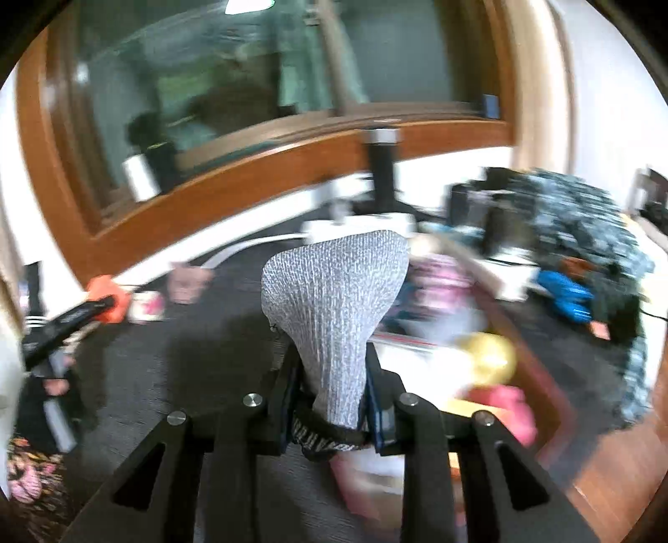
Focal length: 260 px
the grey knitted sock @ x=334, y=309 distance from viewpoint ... 3.7 in.
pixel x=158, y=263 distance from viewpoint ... 20.1 in.
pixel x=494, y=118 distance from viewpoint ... 28.7 in.
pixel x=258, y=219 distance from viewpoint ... 22.6 in.
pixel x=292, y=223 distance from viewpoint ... 22.5 in.
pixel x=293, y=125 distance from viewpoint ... 22.8 in.
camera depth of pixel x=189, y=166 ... 19.9 in.
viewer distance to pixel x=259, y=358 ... 11.7 in.
